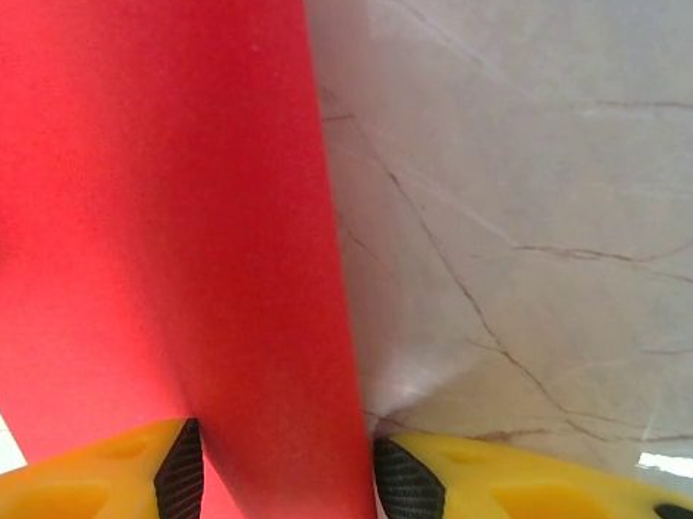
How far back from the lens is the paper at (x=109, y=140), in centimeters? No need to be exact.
Approximately 7 centimeters.

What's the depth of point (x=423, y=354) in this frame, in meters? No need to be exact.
Approximately 0.08 meters.

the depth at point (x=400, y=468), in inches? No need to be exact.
Approximately 3 inches.

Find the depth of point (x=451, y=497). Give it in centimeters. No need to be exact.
Approximately 7 centimeters.

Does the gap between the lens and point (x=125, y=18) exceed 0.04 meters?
Yep.

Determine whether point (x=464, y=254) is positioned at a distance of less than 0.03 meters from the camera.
Nope.

